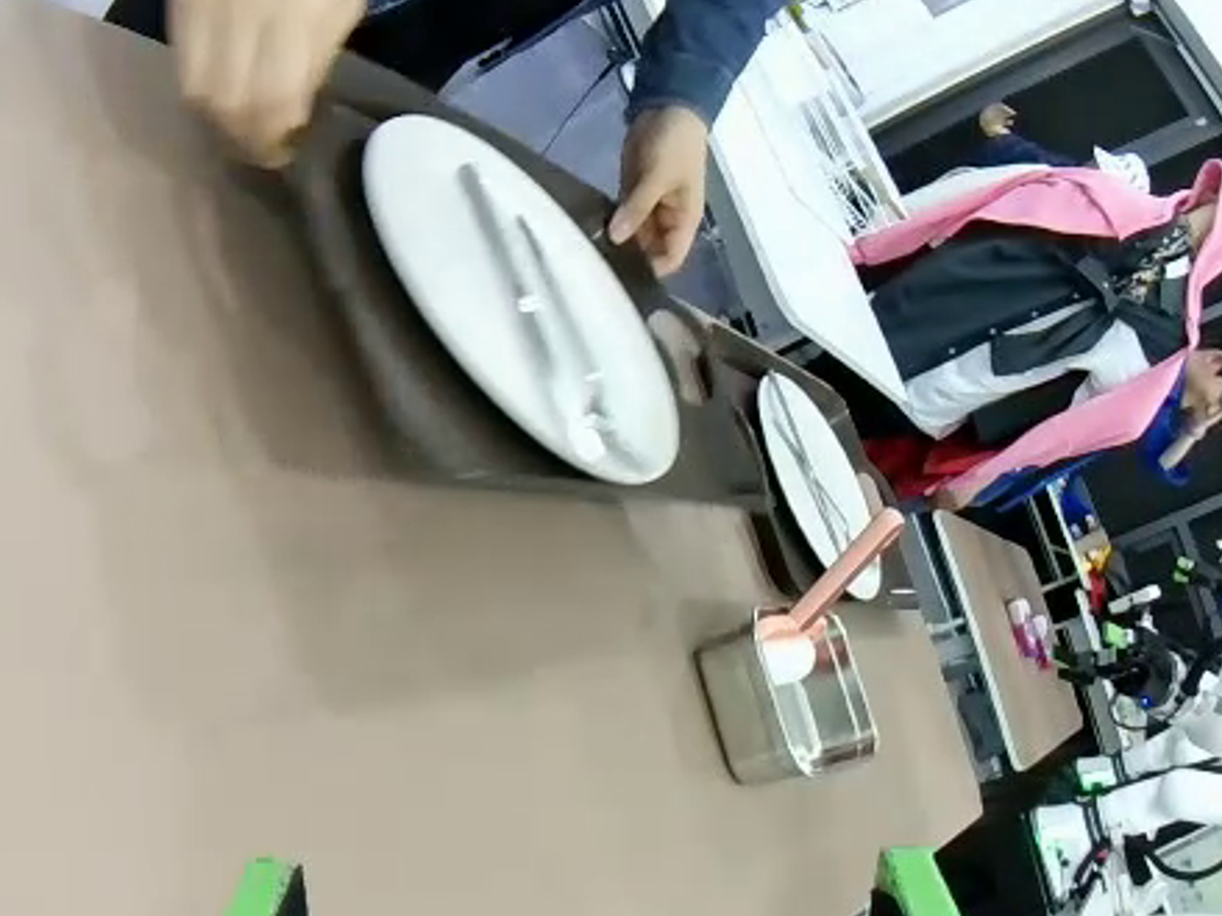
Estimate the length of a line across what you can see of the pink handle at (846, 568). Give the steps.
Actual size ≈ 11.1 cm
Endpoints: (793, 624), (899, 513)
Apparent size = sqrt((899 - 793)^2 + (624 - 513)^2) = 153 px
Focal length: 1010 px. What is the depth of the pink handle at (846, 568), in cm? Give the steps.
Distance = focal length * actual size / apparent size = 1010 * 11.1 / 153 = 73.3 cm
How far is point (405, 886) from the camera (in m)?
0.426
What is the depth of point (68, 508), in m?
0.356
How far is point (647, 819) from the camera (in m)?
0.594
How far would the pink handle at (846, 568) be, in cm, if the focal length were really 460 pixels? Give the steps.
Distance = focal length * actual size / apparent size = 460 * 11.1 / 153 = 33.4 cm
